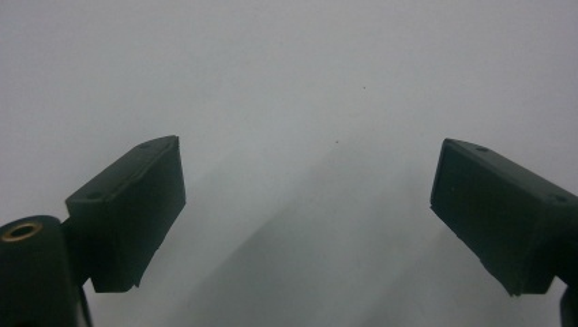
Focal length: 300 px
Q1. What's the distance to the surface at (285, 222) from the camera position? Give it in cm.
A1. Approx. 12.5 cm.

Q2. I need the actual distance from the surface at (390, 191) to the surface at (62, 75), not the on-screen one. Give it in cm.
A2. Approx. 22.9 cm.

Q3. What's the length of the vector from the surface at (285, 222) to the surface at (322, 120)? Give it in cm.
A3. Approx. 5.6 cm.

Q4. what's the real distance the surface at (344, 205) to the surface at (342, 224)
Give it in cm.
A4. Approx. 0.9 cm.

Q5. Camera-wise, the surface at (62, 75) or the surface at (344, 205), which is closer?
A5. The surface at (344, 205).

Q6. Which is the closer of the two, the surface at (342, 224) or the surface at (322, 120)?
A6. The surface at (342, 224).

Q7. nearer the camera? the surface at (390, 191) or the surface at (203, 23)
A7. The surface at (390, 191).

